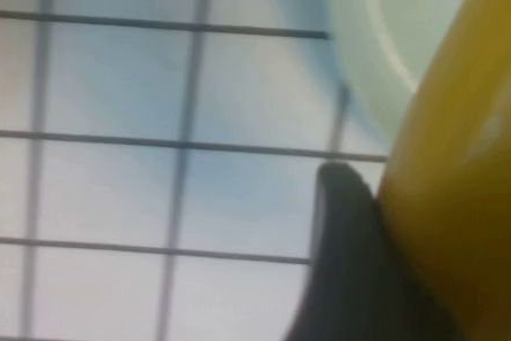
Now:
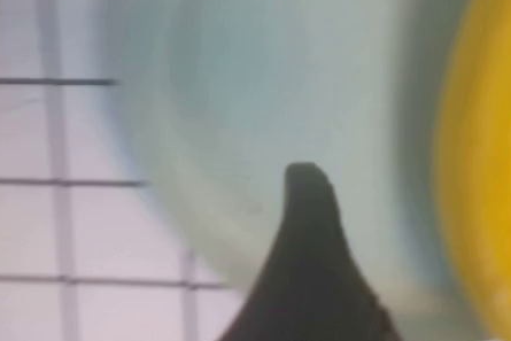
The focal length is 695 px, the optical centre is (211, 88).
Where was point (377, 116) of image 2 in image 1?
out of view
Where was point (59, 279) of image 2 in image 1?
[177, 140]
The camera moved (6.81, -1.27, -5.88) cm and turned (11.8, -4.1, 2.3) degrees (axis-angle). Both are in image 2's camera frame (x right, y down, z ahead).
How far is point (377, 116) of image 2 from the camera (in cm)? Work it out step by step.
Match in image 1: out of view, so can't triangulate
Estimated depth ≈ 25.8 cm
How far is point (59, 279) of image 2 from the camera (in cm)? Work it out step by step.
Match in image 1: (177, 140)
Lens distortion: small
Corrected for the turn = (177, 140) rotated by (-11.8, 4.1, -2.3) degrees = (232, 289)
Parallax in x = 232 - 59 = 173 px
Pixels from centre = 232 - 211 = 21 px
Depth = (focal length · move right - pixels from centre · move ahead) / parallax = (695 · 6.81 - 21 · (-5.88)) / 173 = (4732.95 - (-123.48)) / 173 = 4856.43 / 173 = 28.1 cm
